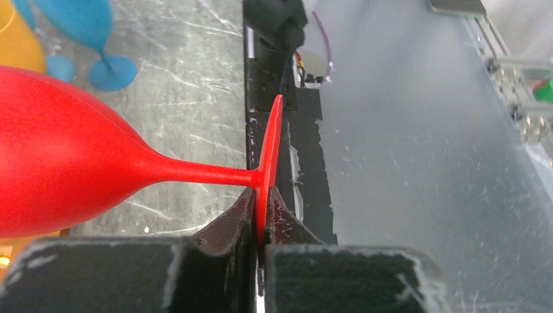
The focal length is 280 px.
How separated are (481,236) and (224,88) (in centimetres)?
46.7

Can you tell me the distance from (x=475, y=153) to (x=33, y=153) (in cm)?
58.2

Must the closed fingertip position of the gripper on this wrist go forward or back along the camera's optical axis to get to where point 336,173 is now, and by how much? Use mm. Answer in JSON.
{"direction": "forward", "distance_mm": 283}

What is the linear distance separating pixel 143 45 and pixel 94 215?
46.5cm

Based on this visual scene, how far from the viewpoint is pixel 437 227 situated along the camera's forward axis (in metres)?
0.417

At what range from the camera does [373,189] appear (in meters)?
0.430

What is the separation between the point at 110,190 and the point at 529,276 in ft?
1.788

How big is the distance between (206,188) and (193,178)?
287 mm

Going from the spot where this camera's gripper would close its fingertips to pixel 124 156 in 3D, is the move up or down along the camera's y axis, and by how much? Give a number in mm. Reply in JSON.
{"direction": "up", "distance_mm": 18}

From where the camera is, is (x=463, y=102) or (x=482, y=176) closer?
(x=482, y=176)

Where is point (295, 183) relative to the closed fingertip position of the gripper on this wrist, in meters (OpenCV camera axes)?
(0.036, 0.020, 0.267)

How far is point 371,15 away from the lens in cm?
61.4

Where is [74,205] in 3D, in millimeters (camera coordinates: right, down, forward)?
(-82, 19, 114)

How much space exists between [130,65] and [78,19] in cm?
14.4

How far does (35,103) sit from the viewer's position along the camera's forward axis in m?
0.104

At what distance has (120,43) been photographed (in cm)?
49.7

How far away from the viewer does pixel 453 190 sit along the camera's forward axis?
0.448m

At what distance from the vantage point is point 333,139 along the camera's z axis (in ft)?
1.507

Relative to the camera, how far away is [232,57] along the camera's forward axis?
20.25 inches

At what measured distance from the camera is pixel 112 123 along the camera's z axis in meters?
0.117

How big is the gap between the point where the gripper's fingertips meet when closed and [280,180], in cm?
26.9

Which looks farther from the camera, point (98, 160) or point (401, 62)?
point (401, 62)

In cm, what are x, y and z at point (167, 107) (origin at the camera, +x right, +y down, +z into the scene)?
(-17.3, -8.1, 45.0)

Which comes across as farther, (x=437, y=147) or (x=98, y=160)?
(x=437, y=147)

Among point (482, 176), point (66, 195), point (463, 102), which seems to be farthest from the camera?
point (463, 102)

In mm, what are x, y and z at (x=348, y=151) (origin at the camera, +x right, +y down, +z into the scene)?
(117, -11, 452)

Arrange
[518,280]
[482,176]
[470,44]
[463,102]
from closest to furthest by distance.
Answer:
[518,280]
[482,176]
[463,102]
[470,44]
